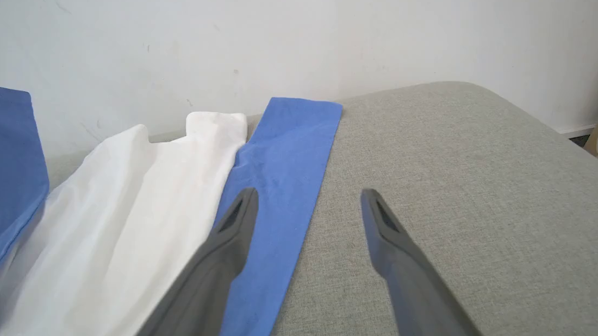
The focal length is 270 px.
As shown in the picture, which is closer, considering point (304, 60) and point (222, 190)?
point (222, 190)

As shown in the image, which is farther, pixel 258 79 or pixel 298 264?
pixel 258 79

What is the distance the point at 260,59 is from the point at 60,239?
0.456 m

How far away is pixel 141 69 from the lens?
577mm

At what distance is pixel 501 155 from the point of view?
26.6cm

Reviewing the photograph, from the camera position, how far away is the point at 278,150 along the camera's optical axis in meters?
0.333

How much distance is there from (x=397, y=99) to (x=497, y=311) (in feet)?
1.011

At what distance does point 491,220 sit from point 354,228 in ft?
0.374

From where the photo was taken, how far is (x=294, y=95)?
2.073ft

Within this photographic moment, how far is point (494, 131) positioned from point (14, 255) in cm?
53.3

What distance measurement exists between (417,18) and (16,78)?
871mm

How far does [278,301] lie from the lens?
0.641ft

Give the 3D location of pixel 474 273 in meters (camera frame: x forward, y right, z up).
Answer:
(0.188, 0.127, -0.077)

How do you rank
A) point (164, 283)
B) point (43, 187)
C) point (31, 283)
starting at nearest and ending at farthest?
point (164, 283)
point (31, 283)
point (43, 187)

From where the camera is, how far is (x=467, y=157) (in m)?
0.273

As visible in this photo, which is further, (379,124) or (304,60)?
(304,60)

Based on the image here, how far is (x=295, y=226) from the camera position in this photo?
24.1 centimetres

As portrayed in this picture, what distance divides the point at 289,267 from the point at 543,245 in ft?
0.645

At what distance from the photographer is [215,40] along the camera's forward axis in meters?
0.545

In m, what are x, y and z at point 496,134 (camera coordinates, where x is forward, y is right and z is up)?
(0.293, 0.226, 0.038)

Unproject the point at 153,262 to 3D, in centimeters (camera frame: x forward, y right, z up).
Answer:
(21.8, -11.6, -7.6)

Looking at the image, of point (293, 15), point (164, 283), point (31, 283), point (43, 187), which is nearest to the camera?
point (164, 283)

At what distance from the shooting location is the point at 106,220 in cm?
28.2
